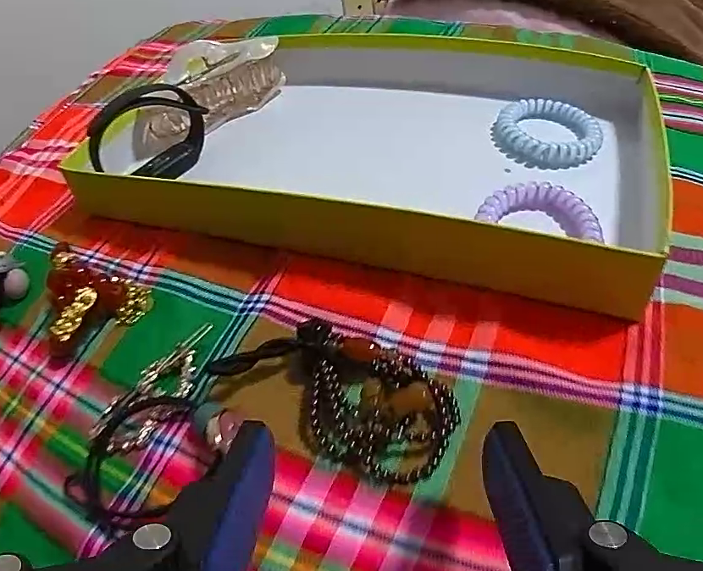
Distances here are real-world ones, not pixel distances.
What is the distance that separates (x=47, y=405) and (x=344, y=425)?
0.402 ft

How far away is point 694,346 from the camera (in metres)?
0.150

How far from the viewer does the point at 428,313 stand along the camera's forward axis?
180mm

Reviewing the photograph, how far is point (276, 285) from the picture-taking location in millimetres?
198

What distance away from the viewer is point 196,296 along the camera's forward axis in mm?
203

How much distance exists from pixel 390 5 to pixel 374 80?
26.7 centimetres

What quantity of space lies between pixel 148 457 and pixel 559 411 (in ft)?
0.435

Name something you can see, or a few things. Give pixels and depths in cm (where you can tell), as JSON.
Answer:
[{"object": "yellow-green tray", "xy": [379, 236], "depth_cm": 18.1}, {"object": "silver chain", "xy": [142, 439]}, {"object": "dark beaded bracelet", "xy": [379, 404]}, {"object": "purple coil hair tie", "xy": [541, 200]}, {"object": "blue coil hair tie", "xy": [548, 133]}]

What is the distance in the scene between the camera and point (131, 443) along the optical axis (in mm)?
161

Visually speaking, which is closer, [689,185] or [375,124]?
[689,185]

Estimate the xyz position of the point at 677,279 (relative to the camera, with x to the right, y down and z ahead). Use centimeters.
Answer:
(12.4, -0.3, 17.1)

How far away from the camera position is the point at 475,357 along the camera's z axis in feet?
0.541

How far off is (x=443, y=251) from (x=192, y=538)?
0.126 m

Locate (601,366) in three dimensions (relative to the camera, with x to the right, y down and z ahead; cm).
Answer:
(8.1, 2.6, 15.3)

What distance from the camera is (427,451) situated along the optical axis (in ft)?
0.481

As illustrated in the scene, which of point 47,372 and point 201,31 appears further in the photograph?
point 201,31

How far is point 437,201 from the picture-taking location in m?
0.217

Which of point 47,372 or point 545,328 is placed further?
point 47,372
